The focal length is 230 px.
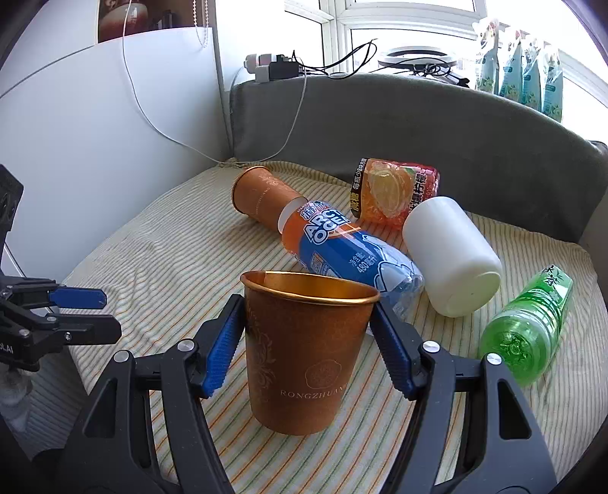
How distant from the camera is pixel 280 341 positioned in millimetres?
87

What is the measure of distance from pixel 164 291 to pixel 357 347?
0.715 ft

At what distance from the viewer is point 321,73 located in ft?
1.189

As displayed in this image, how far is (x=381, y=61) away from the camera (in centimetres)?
48.5

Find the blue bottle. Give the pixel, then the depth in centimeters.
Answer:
(352,258), 16.0 centimeters

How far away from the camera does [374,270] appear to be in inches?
5.74

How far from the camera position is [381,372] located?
143mm

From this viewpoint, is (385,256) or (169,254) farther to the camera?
(169,254)

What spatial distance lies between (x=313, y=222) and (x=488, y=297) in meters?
0.168

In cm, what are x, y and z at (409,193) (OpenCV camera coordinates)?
(10.8, -4.8, 22.3)

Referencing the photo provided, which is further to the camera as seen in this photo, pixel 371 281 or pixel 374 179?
pixel 374 179

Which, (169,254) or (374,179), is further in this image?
(169,254)

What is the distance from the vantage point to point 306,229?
20.0 cm

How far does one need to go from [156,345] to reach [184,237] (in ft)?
0.558

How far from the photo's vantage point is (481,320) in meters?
0.160

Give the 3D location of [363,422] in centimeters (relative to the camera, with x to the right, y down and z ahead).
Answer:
(3.8, 11.9, 11.4)

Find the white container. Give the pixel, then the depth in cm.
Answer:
[452, 257], 14.9 cm

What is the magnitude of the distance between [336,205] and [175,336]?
265 mm

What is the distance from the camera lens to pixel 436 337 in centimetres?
15.9
